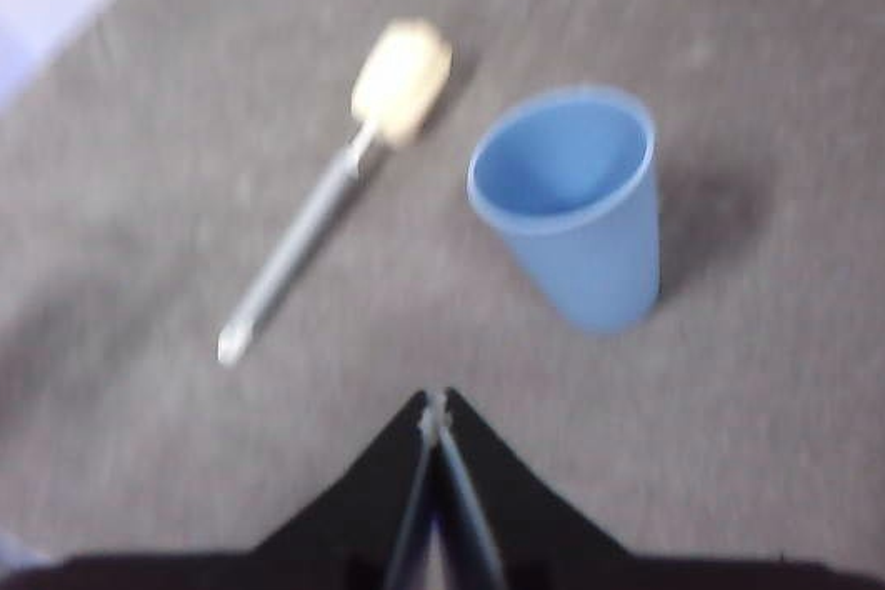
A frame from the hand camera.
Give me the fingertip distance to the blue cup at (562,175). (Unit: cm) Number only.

26.1

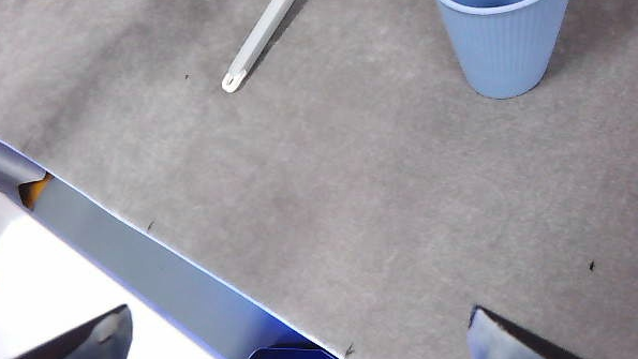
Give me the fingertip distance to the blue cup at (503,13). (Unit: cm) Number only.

21.1

